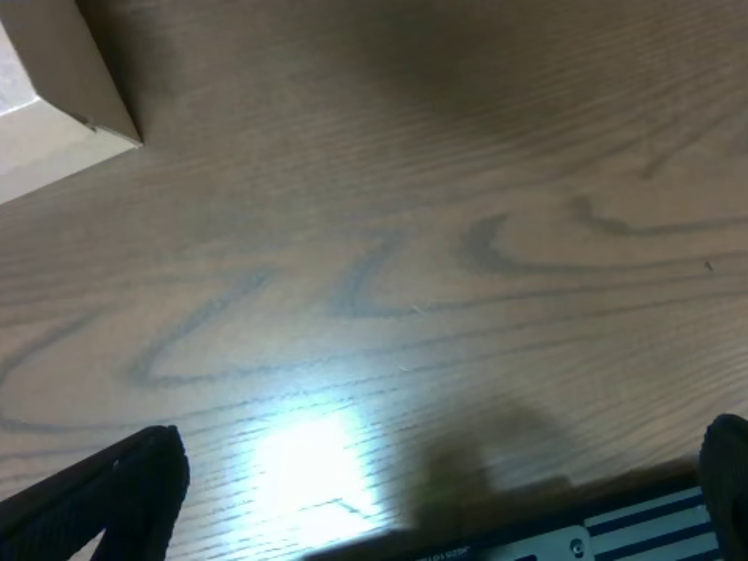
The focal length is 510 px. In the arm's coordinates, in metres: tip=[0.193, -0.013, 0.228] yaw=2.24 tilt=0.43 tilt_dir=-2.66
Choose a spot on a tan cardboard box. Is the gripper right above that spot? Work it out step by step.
Tan cardboard box: at (30, 117)
Going straight down, the gripper lands at: (396, 330)
Gap right in the picture ~ -0.167 m
Gap up in the picture ~ 0.107 m
Picture right, in the arm's axes = (cos(yaw), sin(yaw)) = (cos(2.24), sin(2.24)) = (-0.620, 0.784)
Picture up, in the arm's axes = (-sin(yaw), cos(yaw)) = (-0.784, -0.620)
Move = gap right * picture right + gap up * picture up = -0.167 * (-0.620, 0.784) + 0.107 * (-0.784, -0.620) = (0.020, -0.197) m
Goal = tip + move = (0.193, -0.013) + (0.020, -0.197) = (0.213, -0.210) m
Distance to move = sqrt(0.020**2 + (-0.197)**2) = 0.198 m
Lined up (within 0.02 m)? 0.198 >= 0.02, so no
